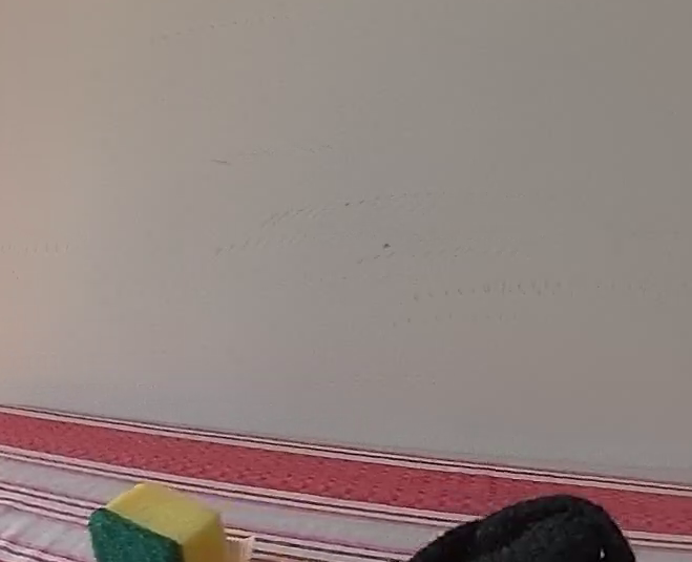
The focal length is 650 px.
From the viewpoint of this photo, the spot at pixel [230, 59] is 40.8 cm away.
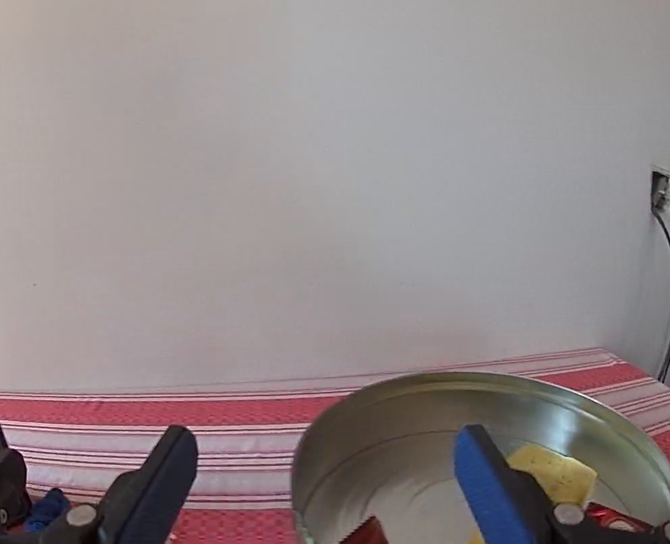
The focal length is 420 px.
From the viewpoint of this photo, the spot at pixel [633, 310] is 58.5 cm away.
